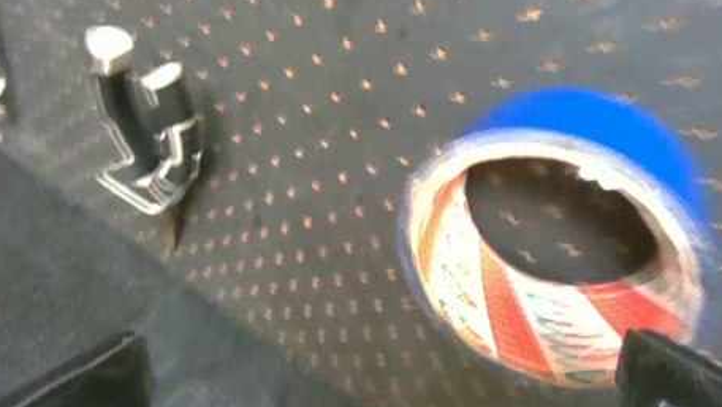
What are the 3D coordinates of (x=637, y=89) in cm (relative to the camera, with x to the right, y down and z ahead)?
(8.6, -3.6, 15.6)

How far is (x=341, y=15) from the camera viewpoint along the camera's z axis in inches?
7.85

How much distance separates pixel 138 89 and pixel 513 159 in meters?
0.174

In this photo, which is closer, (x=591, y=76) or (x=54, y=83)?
(x=591, y=76)

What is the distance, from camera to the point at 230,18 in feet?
0.753

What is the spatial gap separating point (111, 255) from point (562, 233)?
32.3 cm

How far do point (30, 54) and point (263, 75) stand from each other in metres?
0.197

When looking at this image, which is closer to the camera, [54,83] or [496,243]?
[496,243]

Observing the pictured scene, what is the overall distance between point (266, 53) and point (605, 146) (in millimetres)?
152

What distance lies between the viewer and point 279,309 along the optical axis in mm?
325

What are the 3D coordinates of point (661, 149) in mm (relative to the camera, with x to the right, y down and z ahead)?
(90, -16, 151)

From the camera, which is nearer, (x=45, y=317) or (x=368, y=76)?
(x=368, y=76)

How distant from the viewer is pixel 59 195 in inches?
16.20

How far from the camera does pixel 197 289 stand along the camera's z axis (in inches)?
14.59

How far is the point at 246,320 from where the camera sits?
355 mm

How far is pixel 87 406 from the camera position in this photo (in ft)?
0.263

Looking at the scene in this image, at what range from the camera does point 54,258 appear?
1.260 feet
